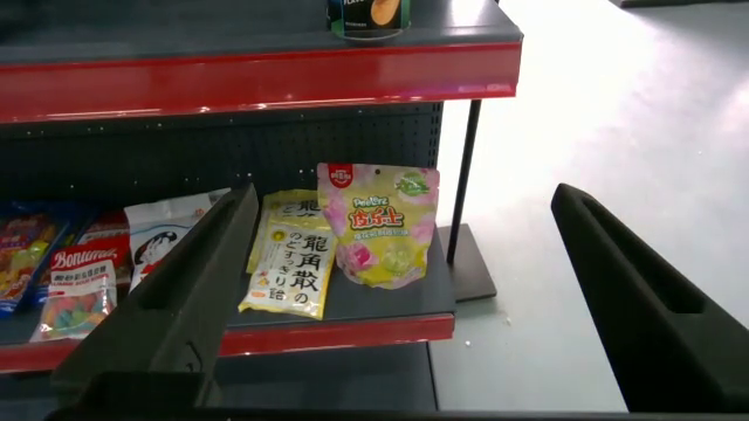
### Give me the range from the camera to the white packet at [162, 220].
67.7 cm

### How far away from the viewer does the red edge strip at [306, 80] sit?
28.1 cm

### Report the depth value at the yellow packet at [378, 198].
54.5 cm

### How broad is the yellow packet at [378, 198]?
15.2 cm

